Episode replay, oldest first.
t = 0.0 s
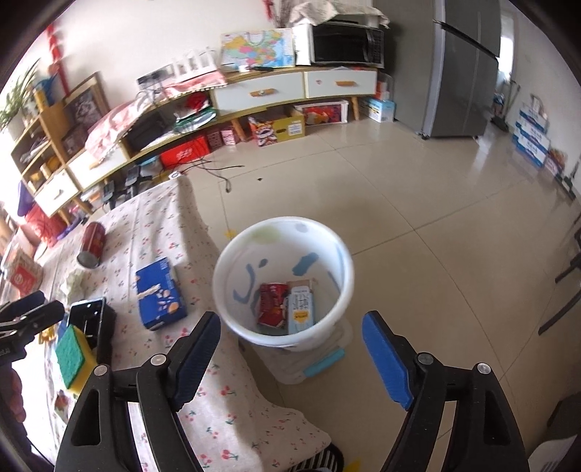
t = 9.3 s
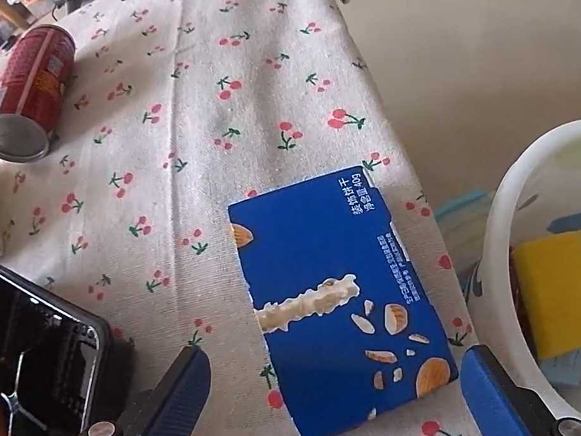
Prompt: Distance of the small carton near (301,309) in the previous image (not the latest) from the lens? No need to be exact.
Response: 40 centimeters

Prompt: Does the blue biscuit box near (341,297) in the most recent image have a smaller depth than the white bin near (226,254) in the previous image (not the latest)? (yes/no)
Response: Yes

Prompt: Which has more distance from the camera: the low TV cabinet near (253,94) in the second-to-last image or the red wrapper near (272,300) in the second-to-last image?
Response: The low TV cabinet

